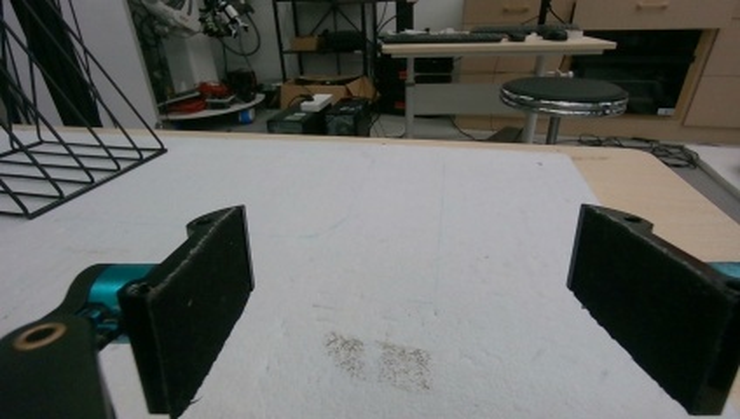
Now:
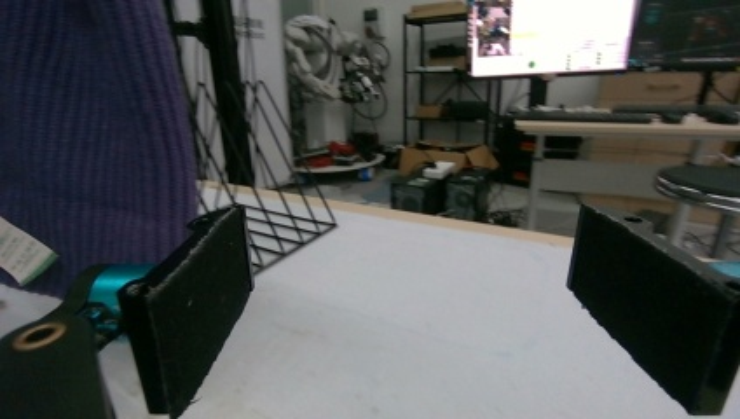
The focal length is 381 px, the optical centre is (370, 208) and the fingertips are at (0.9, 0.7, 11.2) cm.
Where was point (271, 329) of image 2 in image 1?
[64, 254]
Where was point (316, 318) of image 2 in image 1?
[120, 235]
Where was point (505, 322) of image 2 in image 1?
[320, 209]
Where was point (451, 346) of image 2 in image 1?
[261, 237]
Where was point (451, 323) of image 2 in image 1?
[266, 219]
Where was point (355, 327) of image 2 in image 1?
[163, 236]
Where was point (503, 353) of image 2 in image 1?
[310, 235]
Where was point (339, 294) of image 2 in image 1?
[152, 210]
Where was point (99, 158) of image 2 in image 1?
out of view
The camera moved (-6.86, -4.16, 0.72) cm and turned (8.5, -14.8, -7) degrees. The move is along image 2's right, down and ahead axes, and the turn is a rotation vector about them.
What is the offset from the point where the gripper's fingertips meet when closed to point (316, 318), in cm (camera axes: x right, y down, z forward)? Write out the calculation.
Match in image 1: (120, 235)
Lens distortion: small
Without the rotation = (120, 235) rotated by (-8.5, 14.8, 7) degrees = (236, 264)
Shift in x = 236 - 316 = -80 px
Pixels from centre = 236 - 370 = -134 px
Depth = (focal length * move right - pixels from centre * move ahead) / shift = (381 * (-6.86) - (-134) * 0.72) / (-80) = (-2613.66 - (-96.48)) / (-80) = -2517.18 / (-80) = 31.5 cm
Right of the camera = (x - centre x) * depth / focal length = (316 - 370) * 31.5 / 381 = -4.5 cm
Down from the camera = (y - centre y) * depth / focal length = (318 - 208) * 31.5 / 381 = 9.1 cm
From the fingertips = (right, down, depth) - fingertips = (-4.5, 9.1, 31.5) - (0.9, 0.7, 11.2) = (-5.4, 8.4, 20.3) cm
Between the fingers? no
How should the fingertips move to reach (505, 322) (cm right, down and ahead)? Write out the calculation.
Match in image 1: (320, 209)
Lens distortion: small
Without the rotation = (320, 209) rotated by (-8.5, 14.8, 7) degrees = (416, 266)
Shift in x = 416 - 505 = -89 px
Pixels from centre = 416 - 370 = 46 px
Depth = (focal length * move right - pixels from centre * move ahead) / shift = (381 * (-6.86) - 46 * 0.72) / (-89) = (-2613.66 - 33.12) / (-89) = -2646.78 / (-89) = 29.7 cm
Right of the camera = (x - centre x) * depth / focal length = (505 - 370) * 29.7 / 381 = 10.5 cm
Down from the camera = (y - centre y) * depth / focal length = (322 - 208) * 29.7 / 381 = 8.9 cm
From the fingertips = (right, down, depth) - fingertips = (10.5, 8.9, 29.7) - (0.9, 0.7, 11.2) = (9.6, 8.2, 18.5) cm
Between the fingers? no
